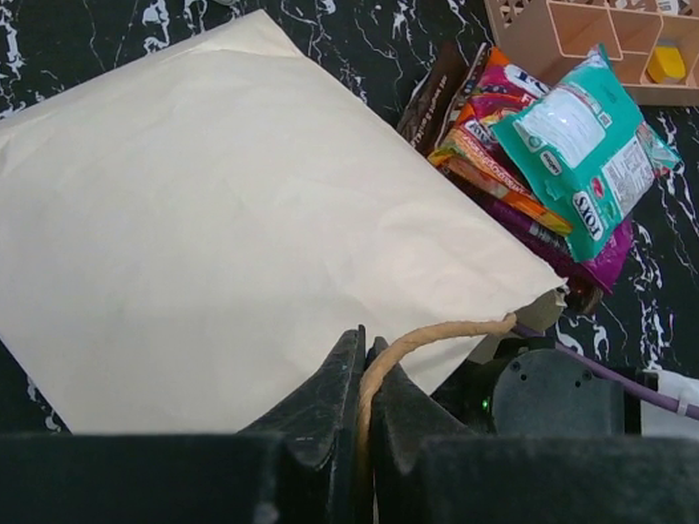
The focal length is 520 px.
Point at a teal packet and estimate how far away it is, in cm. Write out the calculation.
Location: (584, 146)
Endpoints: (545, 95), (629, 212)
Span in the image = √((629 − 545)² + (212 − 95)²) = 144 px
Physical span ≈ 12.2 cm
Depth = focal length × physical span ÷ span in the image = 520 × 12.2 ÷ 144 = 44.1 cm
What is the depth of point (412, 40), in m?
0.564
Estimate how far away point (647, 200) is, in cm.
63.6
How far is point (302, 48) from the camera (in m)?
0.515
